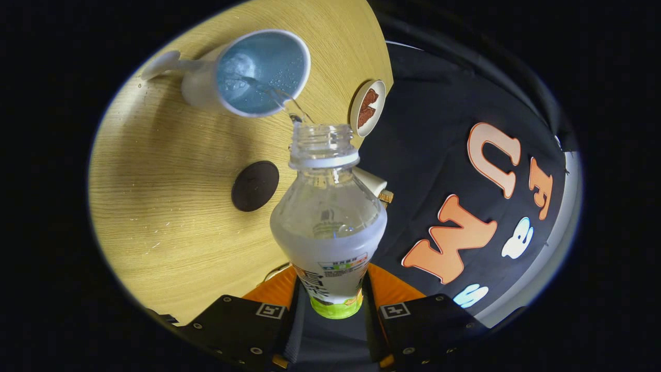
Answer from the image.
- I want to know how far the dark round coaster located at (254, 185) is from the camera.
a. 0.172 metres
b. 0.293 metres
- b
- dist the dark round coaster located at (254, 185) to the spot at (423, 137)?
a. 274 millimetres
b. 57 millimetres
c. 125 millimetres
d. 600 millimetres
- d
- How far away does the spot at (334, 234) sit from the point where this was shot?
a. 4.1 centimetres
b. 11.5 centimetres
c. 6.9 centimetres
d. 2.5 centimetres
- c
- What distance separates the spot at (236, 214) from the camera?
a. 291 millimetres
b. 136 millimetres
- a
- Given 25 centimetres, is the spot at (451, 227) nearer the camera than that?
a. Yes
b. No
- b
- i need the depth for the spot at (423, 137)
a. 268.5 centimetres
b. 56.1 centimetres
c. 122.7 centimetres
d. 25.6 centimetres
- b
